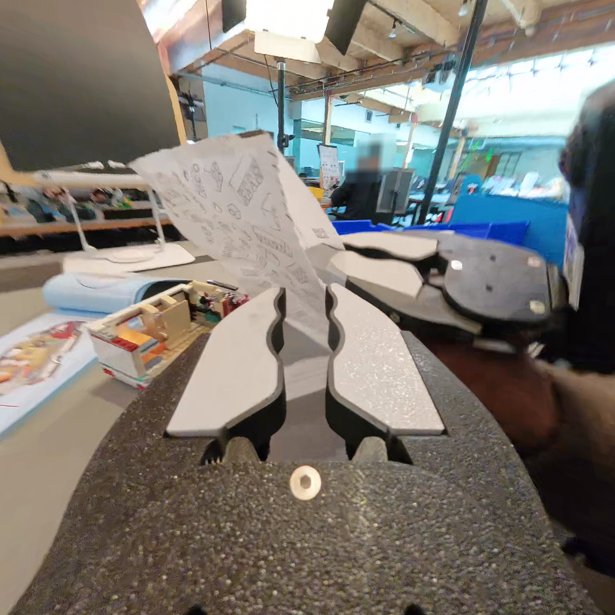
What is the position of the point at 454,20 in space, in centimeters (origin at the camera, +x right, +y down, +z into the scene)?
(256.3, -502.3, 451.3)

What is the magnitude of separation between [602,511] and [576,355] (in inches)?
3.65

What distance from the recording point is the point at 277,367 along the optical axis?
0.080 meters

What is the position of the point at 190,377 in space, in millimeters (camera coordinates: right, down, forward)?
(-35, 21, 76)

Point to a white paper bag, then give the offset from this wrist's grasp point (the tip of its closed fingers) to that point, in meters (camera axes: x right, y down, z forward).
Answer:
[239, 206], offset (-0.036, -0.045, -0.004)

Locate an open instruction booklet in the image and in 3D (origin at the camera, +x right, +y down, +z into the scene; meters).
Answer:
[33,359], at (-0.299, 0.057, 0.281)

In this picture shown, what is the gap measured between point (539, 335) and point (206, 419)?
0.468 feet

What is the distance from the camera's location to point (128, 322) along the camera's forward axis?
0.873ft

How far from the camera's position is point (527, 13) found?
12.711 feet

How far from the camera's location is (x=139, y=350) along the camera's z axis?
0.241 meters

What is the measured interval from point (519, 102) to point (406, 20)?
2.735 metres

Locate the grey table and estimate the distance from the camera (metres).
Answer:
(50, 466), 0.193 metres

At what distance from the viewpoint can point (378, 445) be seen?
0.059 m

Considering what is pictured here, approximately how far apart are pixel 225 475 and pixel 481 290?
139 millimetres

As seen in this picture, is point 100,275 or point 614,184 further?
point 100,275

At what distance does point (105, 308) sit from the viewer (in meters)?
0.354

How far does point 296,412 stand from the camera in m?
0.252

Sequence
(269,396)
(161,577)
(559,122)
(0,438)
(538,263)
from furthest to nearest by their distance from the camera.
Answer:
(559,122) → (0,438) → (538,263) → (269,396) → (161,577)

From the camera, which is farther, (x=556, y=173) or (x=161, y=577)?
(x=556, y=173)

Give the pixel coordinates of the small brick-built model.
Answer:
[150,332]

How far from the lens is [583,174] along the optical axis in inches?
3.62
